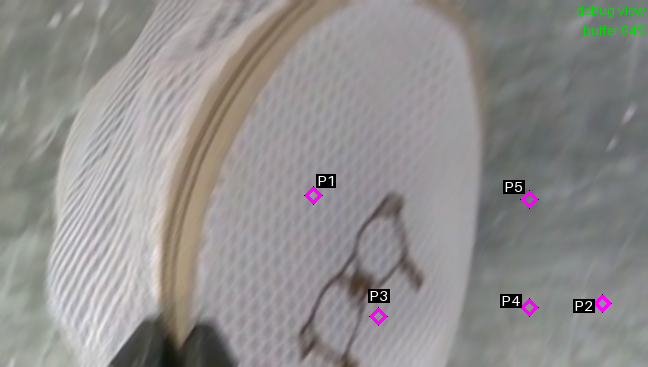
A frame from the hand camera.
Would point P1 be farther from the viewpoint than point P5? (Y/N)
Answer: N
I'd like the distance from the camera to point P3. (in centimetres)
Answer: about 20.1cm
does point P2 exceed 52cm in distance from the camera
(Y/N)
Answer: N
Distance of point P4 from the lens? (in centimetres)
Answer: about 31.7cm
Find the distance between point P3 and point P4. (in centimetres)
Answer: about 14.0cm
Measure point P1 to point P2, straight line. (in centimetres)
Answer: about 20.9cm
